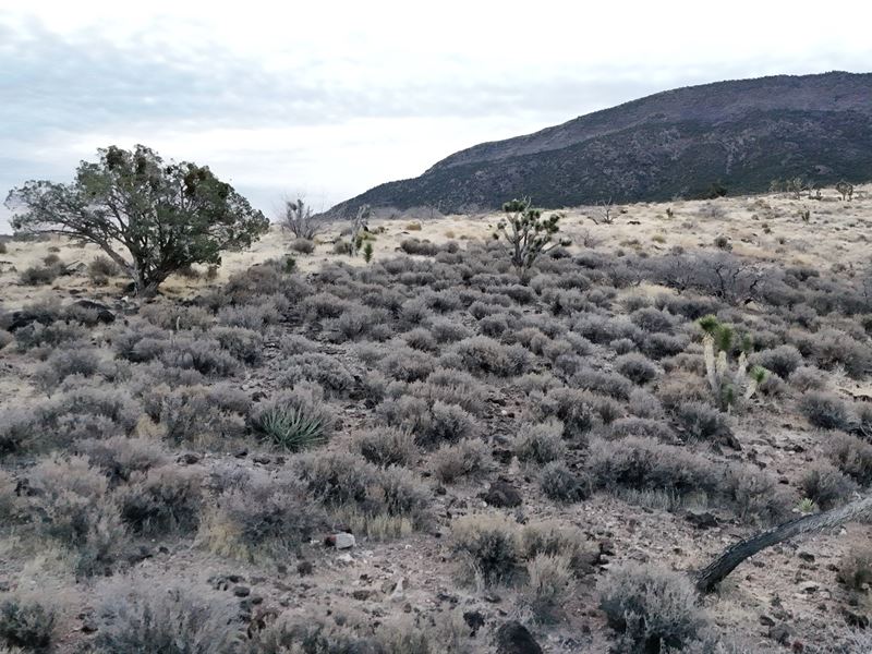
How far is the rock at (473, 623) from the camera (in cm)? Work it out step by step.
Edge pixels: (464, 611), (475, 635)
Physical span ≈ 20.0 cm
Span in the image = √((475 - 464)² + (635 - 611)²) = 26 px
Focal length ≈ 600 px
Depth = focal length · physical span / span in the image = 600 · 20.0 / 26 = 461.5 cm
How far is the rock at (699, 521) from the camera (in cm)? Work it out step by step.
Edge pixels: (685, 520), (718, 521)
Physical span ≈ 38.1 cm
Span in the image = √((718 - 685)² + (521 - 520)²) = 33 px
Depth = focal length · physical span / span in the image = 600 · 38.1 / 33 = 692.7 cm
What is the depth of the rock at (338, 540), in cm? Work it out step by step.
Edge pixels: (324, 541), (356, 541)
Physical span ≈ 30.5 cm
Span in the image = 356 - 324 = 32 px
Depth = focal length · physical span / span in the image = 600 · 30.5 / 32 = 571.9 cm
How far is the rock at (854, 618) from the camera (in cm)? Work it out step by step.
Edge pixels: (841, 612), (871, 622)
Physical span ≈ 28.6 cm
Span in the image = √((871 - 841)² + (622 - 612)²) = 32 px
Depth = focal length · physical span / span in the image = 600 · 28.6 / 32 = 536.2 cm
